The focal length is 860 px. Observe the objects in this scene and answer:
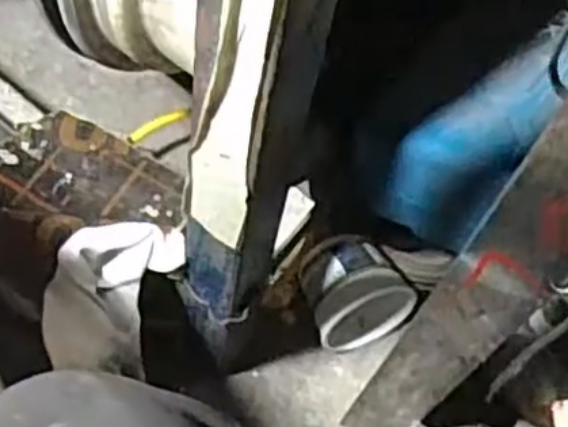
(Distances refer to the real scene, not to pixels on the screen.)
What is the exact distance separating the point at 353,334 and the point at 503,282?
392 millimetres

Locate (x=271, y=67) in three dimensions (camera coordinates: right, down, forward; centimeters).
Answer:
(-0.6, -6.5, 38.0)

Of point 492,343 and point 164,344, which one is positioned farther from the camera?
point 164,344

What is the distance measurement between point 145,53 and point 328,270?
10.44 inches

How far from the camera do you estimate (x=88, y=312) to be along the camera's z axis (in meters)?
0.604

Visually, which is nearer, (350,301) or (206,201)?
(206,201)

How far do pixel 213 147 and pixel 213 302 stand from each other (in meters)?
0.200

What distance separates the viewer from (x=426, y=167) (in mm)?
650

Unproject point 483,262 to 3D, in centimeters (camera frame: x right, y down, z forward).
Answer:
(10.1, 2.5, 44.4)

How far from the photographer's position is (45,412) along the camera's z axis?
26.1 cm

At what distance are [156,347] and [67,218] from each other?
16.9 cm

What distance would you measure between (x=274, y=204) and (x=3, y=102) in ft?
1.169

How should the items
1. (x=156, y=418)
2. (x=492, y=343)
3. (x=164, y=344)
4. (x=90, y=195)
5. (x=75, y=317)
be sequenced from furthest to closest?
(x=164, y=344), (x=90, y=195), (x=75, y=317), (x=492, y=343), (x=156, y=418)

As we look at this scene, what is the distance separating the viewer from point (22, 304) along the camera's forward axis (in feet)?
1.996

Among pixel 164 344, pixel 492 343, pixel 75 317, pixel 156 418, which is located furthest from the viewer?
pixel 164 344

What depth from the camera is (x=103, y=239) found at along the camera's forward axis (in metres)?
0.618

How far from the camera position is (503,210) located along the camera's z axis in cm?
40.0

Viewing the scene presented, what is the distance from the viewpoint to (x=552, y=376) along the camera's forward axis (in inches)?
29.61

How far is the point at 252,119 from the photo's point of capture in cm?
42.1

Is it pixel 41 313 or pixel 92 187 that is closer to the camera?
pixel 41 313

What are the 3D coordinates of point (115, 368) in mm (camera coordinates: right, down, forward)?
(-119, 109, 598)

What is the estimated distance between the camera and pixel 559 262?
405mm

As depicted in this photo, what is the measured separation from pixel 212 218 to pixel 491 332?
0.181 meters
